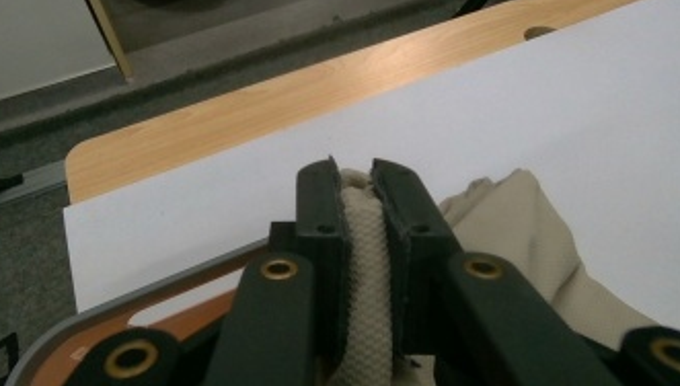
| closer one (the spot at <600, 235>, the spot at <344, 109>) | spot at <600, 235> |
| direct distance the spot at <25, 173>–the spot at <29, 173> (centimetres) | 1.0 |
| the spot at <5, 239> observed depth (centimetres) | 101.6 |
